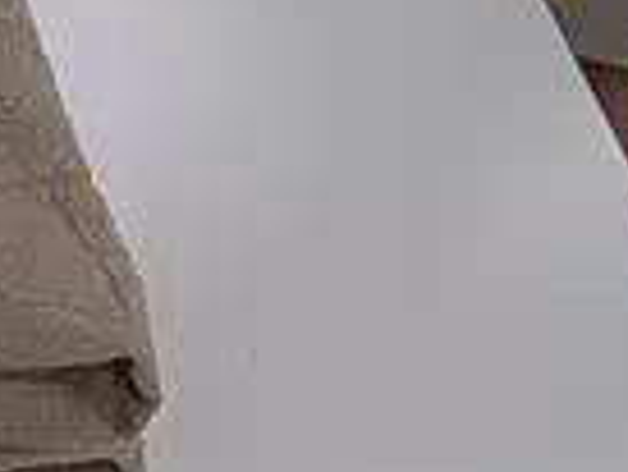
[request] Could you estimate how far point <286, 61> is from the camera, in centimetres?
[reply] About 41.8 cm from the camera.
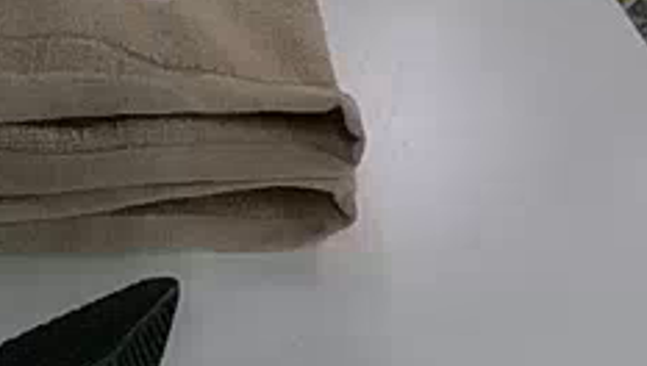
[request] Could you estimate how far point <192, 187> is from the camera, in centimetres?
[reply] About 26.5 cm from the camera.
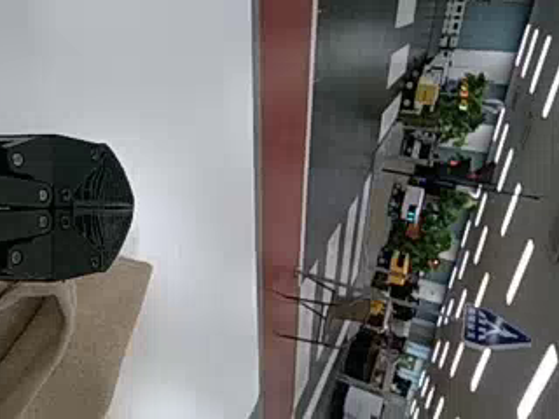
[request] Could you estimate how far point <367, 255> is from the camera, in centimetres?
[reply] About 784.4 cm from the camera.
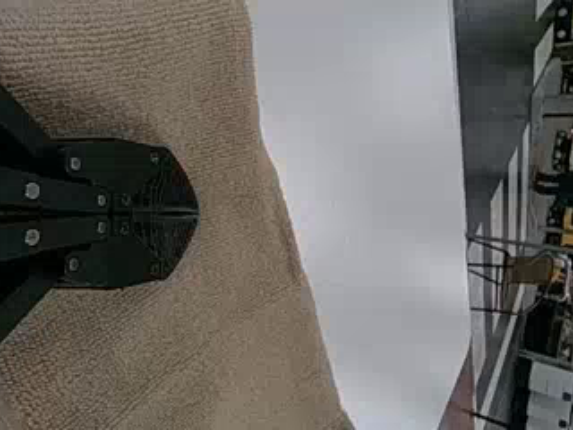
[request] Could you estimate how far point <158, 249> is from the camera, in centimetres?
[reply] About 16.9 cm from the camera.
